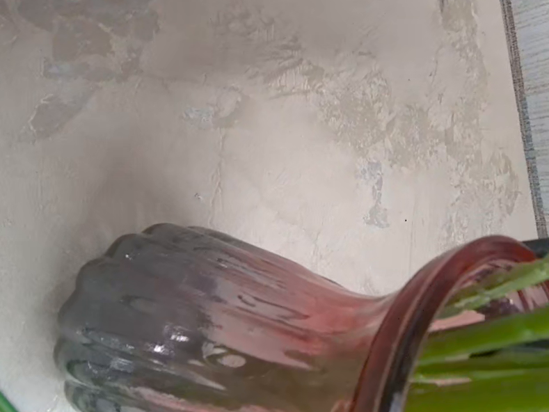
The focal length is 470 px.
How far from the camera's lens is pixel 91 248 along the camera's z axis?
0.881ft

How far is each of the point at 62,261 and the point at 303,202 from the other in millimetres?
154

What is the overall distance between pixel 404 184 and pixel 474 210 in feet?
0.405

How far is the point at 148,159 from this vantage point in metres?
0.287

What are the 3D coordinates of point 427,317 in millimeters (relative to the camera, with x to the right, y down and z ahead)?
(32, 22, 93)

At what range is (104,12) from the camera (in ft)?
0.909

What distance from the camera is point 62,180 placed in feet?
0.861

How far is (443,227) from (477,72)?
182 millimetres

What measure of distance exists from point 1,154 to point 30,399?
0.354 ft

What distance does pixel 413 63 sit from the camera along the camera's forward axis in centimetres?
43.1

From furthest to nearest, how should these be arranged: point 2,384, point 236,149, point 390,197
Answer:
point 390,197 → point 236,149 → point 2,384

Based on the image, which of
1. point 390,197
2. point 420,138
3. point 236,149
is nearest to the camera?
point 236,149

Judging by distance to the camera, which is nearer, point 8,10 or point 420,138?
point 8,10

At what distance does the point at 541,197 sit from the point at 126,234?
57.1 cm

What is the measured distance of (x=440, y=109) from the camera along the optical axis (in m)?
0.453

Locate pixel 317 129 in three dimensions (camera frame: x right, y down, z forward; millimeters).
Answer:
(35, -55, 359)

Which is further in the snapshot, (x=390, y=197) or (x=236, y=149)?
(x=390, y=197)

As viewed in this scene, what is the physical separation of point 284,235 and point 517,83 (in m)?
0.440

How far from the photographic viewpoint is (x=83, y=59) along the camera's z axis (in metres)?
0.270

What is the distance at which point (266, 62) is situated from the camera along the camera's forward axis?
0.335 meters

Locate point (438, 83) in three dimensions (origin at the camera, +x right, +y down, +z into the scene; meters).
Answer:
(0.167, -0.117, 0.453)

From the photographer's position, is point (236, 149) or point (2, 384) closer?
point (2, 384)

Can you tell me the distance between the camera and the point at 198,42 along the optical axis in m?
0.307
